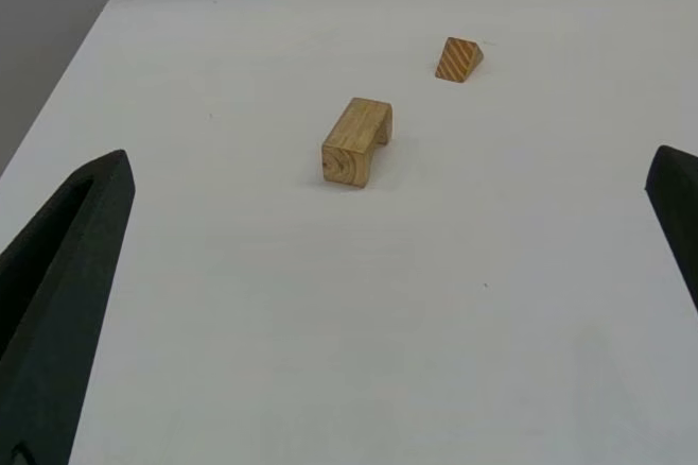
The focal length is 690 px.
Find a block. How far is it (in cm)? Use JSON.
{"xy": [362, 130], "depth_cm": 45.1}
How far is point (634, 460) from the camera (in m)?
0.30
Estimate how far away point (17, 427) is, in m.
0.07
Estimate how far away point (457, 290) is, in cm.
38.4
